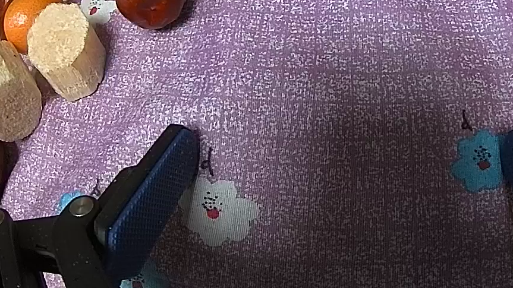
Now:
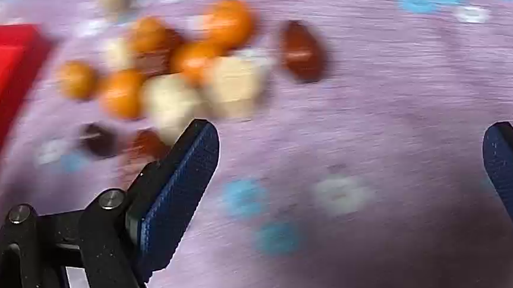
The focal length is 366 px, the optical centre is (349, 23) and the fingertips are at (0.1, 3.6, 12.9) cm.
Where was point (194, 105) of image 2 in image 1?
[7, 83]
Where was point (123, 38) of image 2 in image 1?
out of view
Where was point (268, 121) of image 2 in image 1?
[110, 95]
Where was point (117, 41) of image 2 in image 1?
out of view
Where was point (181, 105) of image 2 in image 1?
out of view
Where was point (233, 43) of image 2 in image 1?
out of view
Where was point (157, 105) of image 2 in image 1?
out of view
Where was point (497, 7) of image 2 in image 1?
out of view
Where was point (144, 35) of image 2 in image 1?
out of view
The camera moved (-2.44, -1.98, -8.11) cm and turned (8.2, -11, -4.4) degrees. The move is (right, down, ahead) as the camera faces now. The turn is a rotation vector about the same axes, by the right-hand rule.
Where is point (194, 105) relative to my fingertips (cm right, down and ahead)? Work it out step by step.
In image 1: (7, 83)
Lens distortion: too large to triangulate
Estimated depth ≈ 19.2 cm
Right of the camera ≈ -8.9 cm
Down from the camera ≈ 4.7 cm
Offset = (right, down, depth) − fingertips = (-8.9, 4.7, 19.2) − (0.1, 3.6, 12.9) = (-9.0, 1.1, 6.3) cm
Would the fingertips close on that exact spot? no
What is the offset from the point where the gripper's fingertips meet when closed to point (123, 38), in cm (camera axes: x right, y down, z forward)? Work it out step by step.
In image 1: out of view, so can't triangulate
Estimated depth ≈ 23.6 cm
Right of the camera ≈ -17.0 cm
Down from the camera ≈ 1.2 cm
Offset = (right, down, depth) − fingertips = (-17.0, 1.2, 23.6) − (0.1, 3.6, 12.9) = (-17.1, -2.4, 10.7) cm
Would the fingertips close on that exact spot? no
